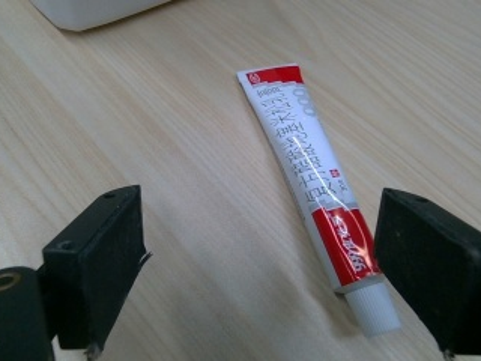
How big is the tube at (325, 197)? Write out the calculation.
Real size: about 13.2 cm
Edge pixels: (266, 68), (386, 331)
Size in the image = sqrt((386 - 266)^2 + (331 - 68)^2) = 289 px
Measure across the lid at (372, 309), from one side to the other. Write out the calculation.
Real size: about 1.3 cm
Edge pixels: (356, 316), (391, 303)
Size in the image = sqrt((391 - 356)^2 + (316 - 303)^2) = 37 px
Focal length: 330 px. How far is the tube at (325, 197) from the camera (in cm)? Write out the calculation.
Distance from the camera = focal length * real size / size in the image = 330 * 13.2 / 289 = 15.1 cm
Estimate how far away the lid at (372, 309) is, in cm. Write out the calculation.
Distance from the camera = focal length * real size / size in the image = 330 * 1.3 / 37 = 11.6 cm
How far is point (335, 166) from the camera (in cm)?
14.0
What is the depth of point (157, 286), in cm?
12.2
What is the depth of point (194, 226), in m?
0.135
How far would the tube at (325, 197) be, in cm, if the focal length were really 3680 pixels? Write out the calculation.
Distance from the camera = focal length * real size / size in the image = 3680 * 13.2 / 289 = 168.1 cm
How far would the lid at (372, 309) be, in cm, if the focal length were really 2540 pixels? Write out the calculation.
Distance from the camera = focal length * real size / size in the image = 2540 * 1.3 / 37 = 89.2 cm
